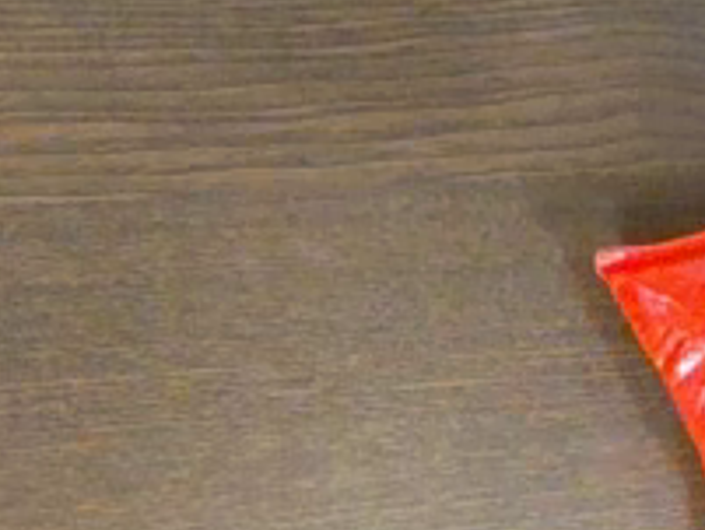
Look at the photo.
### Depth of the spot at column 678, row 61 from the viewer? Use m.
Close to 0.371 m.

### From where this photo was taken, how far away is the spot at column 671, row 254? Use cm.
About 34.3 cm from the camera.

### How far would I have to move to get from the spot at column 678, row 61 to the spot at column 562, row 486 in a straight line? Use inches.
Estimated: 5.4 in.

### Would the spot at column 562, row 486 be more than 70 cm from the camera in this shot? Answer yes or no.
No.

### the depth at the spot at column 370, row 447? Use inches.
Close to 13.5 in.

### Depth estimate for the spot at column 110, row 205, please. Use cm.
About 33.6 cm from the camera.

